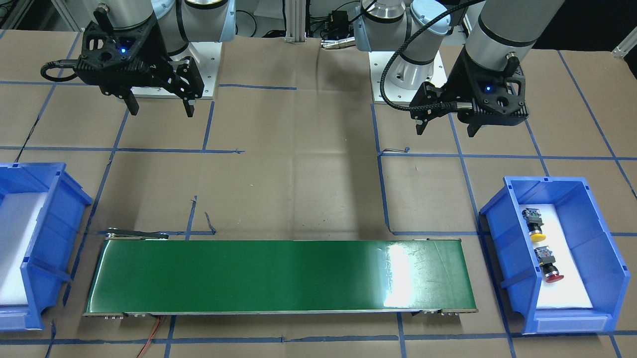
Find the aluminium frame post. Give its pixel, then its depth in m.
(295, 10), 1.090 m
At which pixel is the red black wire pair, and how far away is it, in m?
(159, 318), 0.734 m
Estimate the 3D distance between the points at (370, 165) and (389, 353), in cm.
46.9
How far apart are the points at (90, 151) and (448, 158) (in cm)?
99.0
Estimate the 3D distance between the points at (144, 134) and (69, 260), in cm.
37.4
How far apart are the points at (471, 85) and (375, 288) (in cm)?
44.8
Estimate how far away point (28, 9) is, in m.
2.388
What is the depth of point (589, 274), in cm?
78.7
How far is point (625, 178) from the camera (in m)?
0.987
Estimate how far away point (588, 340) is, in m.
0.766
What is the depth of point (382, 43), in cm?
95.1
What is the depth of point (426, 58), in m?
1.010
